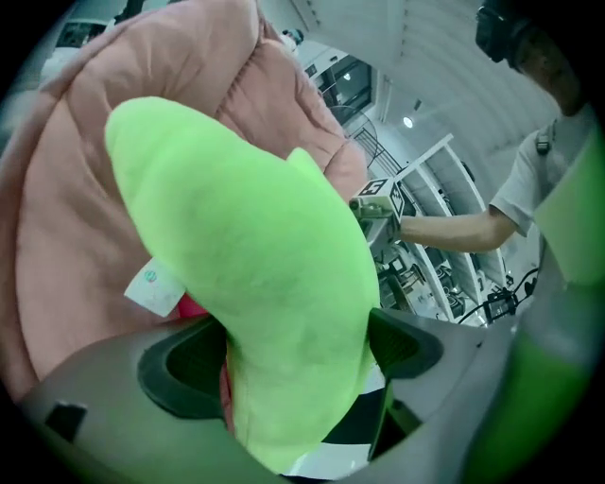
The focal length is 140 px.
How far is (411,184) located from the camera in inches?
51.12

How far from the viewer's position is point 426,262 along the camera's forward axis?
43.54 inches

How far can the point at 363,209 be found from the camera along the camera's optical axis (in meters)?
0.249

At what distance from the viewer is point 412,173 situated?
43.00 inches

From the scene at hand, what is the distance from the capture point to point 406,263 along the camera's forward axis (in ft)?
4.284

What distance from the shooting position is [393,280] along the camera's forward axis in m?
1.054

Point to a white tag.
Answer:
[152,284]

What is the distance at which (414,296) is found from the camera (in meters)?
1.595

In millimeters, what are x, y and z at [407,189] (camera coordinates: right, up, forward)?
(1359, 669, 1478)

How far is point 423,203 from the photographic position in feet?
4.273
